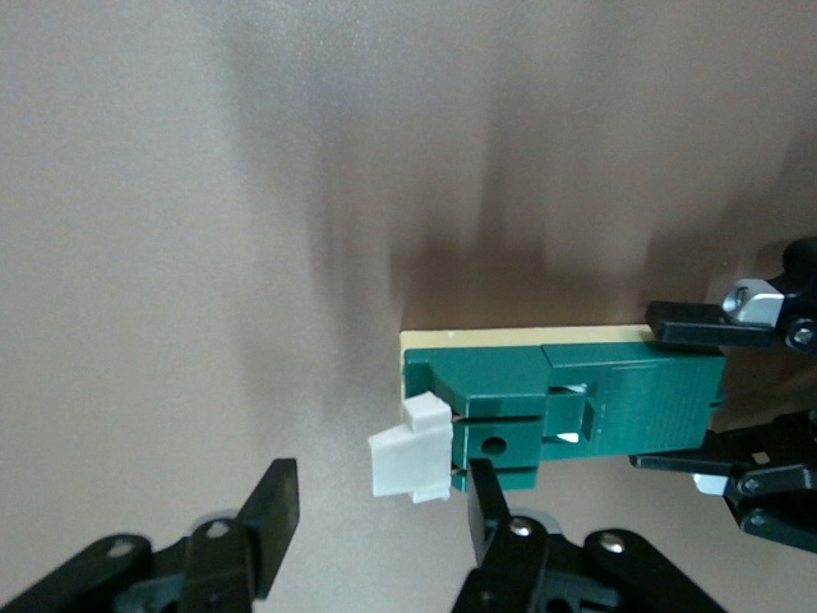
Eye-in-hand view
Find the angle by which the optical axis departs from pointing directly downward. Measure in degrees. 23°
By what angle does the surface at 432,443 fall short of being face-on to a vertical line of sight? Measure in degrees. 11°
